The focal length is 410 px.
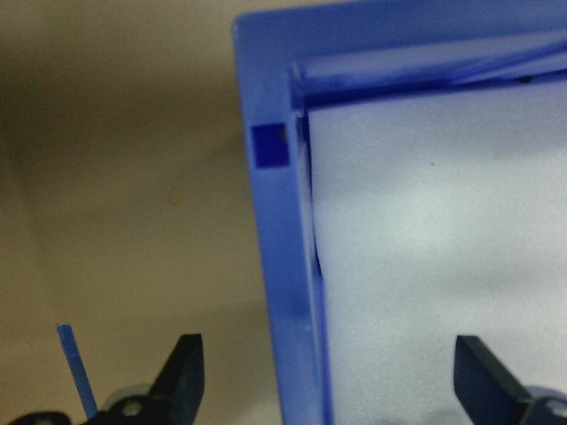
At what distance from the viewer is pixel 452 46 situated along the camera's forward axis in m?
0.10

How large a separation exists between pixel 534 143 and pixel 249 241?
0.542 feet

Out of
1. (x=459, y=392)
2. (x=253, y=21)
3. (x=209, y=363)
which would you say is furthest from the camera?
(x=209, y=363)

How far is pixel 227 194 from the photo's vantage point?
238mm

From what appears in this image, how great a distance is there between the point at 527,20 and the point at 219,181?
17.6cm

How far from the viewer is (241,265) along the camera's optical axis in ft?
0.81

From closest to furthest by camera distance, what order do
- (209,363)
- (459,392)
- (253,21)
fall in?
(253,21), (459,392), (209,363)

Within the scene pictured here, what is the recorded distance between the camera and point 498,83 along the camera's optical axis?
21.3 cm

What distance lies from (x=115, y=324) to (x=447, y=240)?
20.9 cm

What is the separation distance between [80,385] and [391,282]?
212 millimetres

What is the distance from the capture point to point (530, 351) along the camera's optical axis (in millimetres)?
242

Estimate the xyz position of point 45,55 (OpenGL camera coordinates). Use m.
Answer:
(-0.135, 0.088, -0.228)

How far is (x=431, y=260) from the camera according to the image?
9.19 inches

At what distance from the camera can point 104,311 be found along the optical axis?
0.26 metres

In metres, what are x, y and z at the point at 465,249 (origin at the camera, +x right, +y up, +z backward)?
(0.100, -0.020, -0.231)

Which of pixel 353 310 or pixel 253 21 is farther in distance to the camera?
pixel 353 310

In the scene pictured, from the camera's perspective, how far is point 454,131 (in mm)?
220

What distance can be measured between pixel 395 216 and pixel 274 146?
149mm

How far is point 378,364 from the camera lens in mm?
245

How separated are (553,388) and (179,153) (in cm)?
26.3

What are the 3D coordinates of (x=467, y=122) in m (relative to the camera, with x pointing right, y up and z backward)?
(0.096, 0.048, -0.218)

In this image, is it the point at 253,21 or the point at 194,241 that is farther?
the point at 194,241

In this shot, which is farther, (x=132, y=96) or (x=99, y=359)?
(x=99, y=359)
